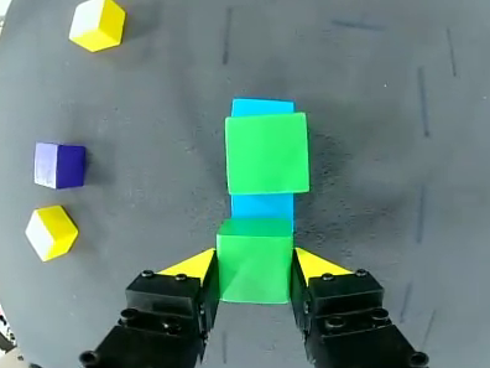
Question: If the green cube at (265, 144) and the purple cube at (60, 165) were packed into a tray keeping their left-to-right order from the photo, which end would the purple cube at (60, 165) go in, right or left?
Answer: left

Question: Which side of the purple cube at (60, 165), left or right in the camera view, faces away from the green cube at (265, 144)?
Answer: left

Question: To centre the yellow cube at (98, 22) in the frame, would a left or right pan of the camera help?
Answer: left

